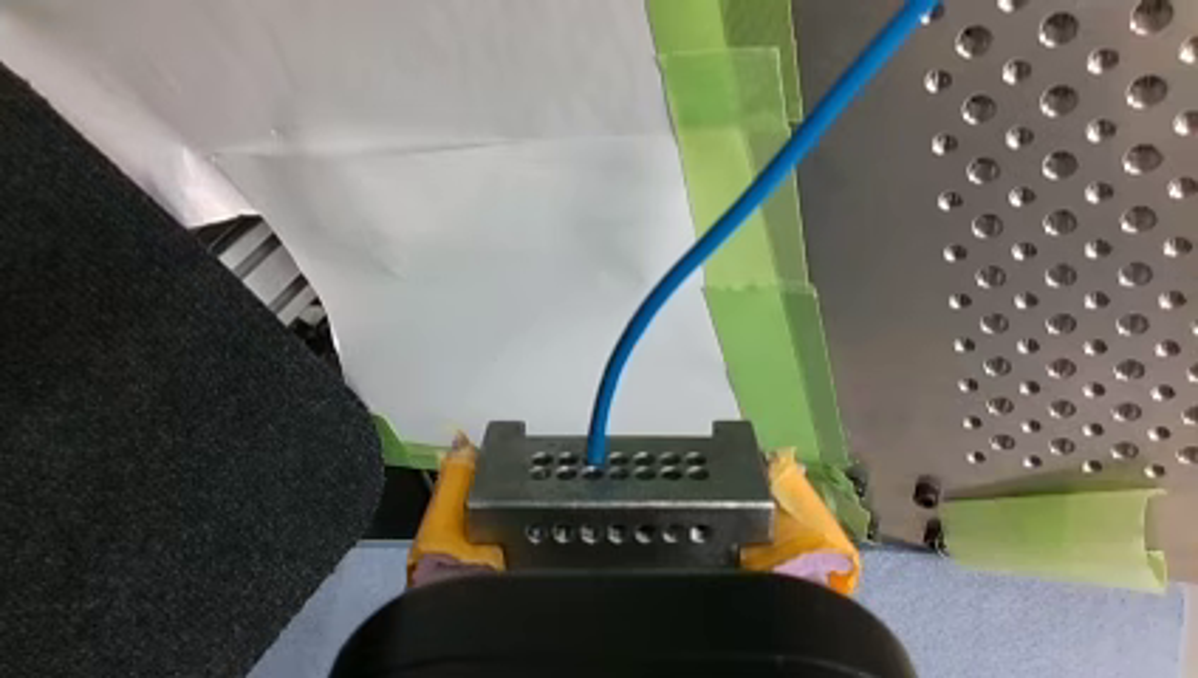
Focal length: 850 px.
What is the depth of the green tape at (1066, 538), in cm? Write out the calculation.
Physical size: about 7.4 cm
Edges: (949, 551), (1144, 541)
Size in the image = sqrt((1144 - 949)^2 + (551 - 541)^2) = 195 px
Distance = focal length * physical size / size in the image = 850 * 7.4 / 195 = 32.3 cm
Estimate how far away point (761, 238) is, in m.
0.30
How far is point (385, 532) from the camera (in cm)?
54.9
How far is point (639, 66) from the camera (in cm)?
27.3
